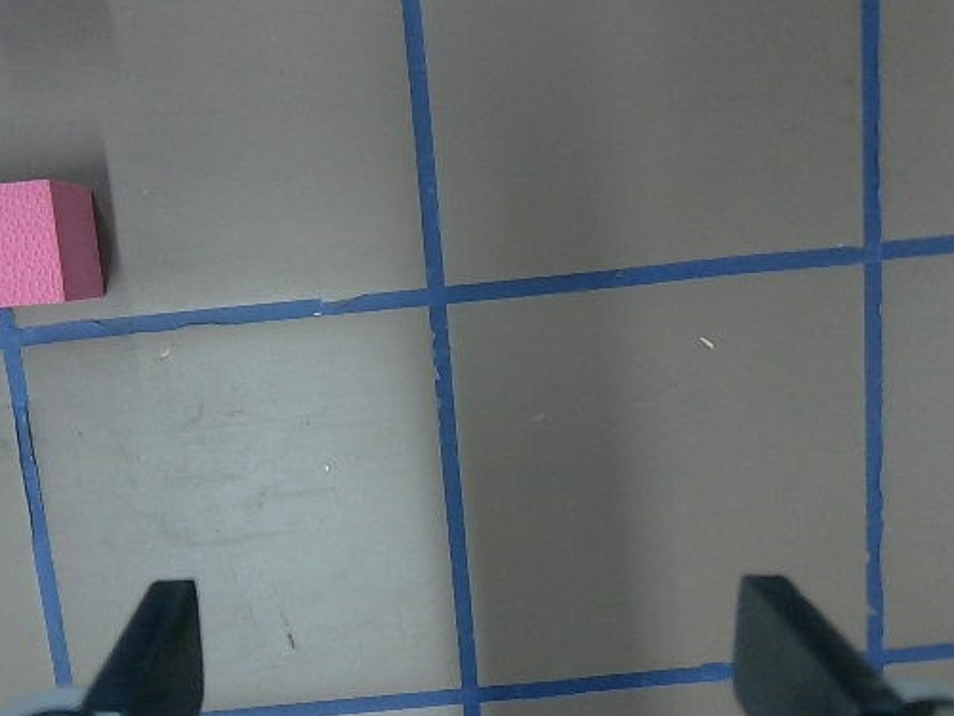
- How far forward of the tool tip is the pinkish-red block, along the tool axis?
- 282 mm
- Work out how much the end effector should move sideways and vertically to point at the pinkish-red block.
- 204 mm left; 44 mm up
